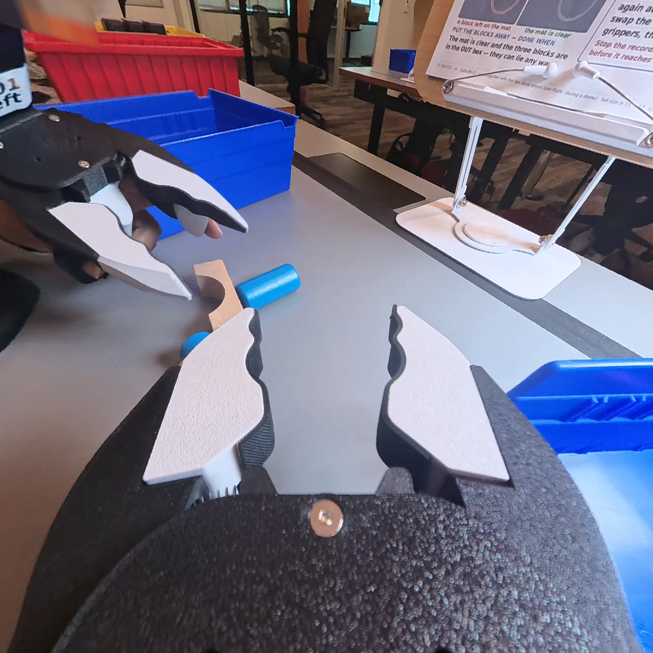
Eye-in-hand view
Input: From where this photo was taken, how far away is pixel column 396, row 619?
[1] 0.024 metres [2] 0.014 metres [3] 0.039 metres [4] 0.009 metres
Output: [3]
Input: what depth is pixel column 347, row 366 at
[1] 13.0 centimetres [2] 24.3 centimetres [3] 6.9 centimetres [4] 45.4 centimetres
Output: [2]
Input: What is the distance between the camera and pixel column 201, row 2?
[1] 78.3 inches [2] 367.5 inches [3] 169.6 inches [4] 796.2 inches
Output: [3]
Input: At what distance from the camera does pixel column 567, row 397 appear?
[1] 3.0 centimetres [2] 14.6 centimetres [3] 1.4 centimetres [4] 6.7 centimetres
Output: [2]
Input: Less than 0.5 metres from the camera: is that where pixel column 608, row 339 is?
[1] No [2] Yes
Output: [2]
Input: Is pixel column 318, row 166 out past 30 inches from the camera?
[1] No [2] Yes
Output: [1]
